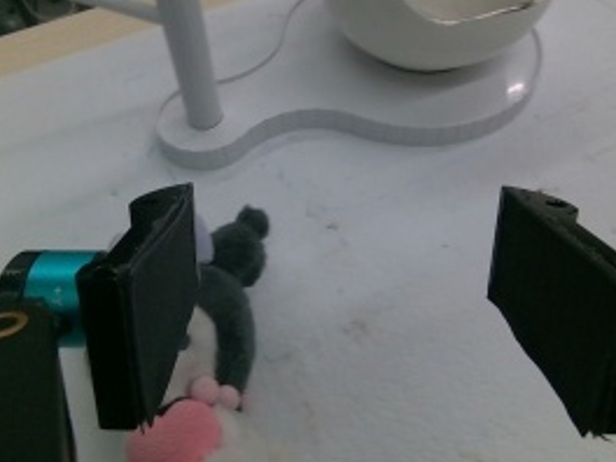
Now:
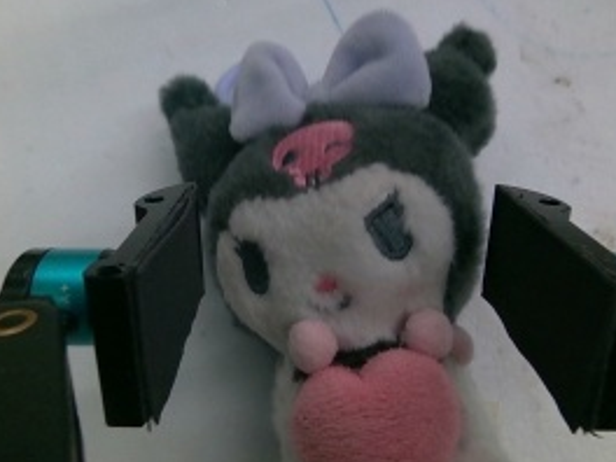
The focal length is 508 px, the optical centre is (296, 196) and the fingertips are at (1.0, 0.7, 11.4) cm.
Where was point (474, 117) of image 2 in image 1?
[245, 264]
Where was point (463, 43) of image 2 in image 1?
[246, 217]
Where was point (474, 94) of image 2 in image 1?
[247, 250]
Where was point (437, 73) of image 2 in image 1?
[225, 239]
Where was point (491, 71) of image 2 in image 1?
[265, 233]
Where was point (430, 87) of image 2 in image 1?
[213, 250]
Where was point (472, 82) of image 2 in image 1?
[247, 243]
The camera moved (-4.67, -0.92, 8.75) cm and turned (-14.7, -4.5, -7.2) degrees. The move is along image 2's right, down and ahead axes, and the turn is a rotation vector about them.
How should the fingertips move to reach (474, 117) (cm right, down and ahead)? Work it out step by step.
Match in image 1: (245, 264)
Lens distortion: small
Corrected for the turn = (245, 264) rotated by (14.7, 4.5, 7.2) degrees = (285, 129)
Disparity in x = 285 - 474 = -189 px
Pixels from centre = 285 - 296 = -11 px
Depth = (focal length * move right - pixels from centre * move ahead) / disparity = (508 * (-4.67) - (-11) * 8.75) / (-189) = (-2372.36 - (-96.25)) / (-189) = -2276.11 / (-189) = 12.0 cm
Right of the camera = (x - centre x) * depth / focal length = (474 - 296) * 12.0 / 508 = 4.2 cm
Down from the camera = (y - centre y) * depth / focal length = (117 - 196) * 12.0 / 508 = -1.9 cm
From the fingertips = (right, down, depth) - fingertips = (4.2, -1.9, 12.0) - (1.0, 0.7, 11.4) = (3.2, -2.6, 0.6) cm
Between the fingers? no
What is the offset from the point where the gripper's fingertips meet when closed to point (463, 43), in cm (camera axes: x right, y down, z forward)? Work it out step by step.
Match in image 1: (246, 217)
Lens distortion: small
Corrected for the turn = (246, 217) rotated by (14.7, 4.5, 7.2) degrees = (292, 81)
Disparity in x = 292 - 463 = -171 px
Pixels from centre = 292 - 296 = -4 px
Depth = (focal length * move right - pixels from centre * move ahead) / disparity = (508 * (-4.67) - (-4) * 8.75) / (-171) = (-2372.36 - (-35)) / (-171) = -2337.36 / (-171) = 13.7 cm
Right of the camera = (x - centre x) * depth / focal length = (463 - 296) * 13.7 / 508 = 4.5 cm
Down from the camera = (y - centre y) * depth / focal length = (43 - 196) * 13.7 / 508 = -4.1 cm
From the fingertips = (right, down, depth) - fingertips = (4.5, -4.1, 13.7) - (1.0, 0.7, 11.4) = (3.5, -4.8, 2.3) cm
Between the fingers? no
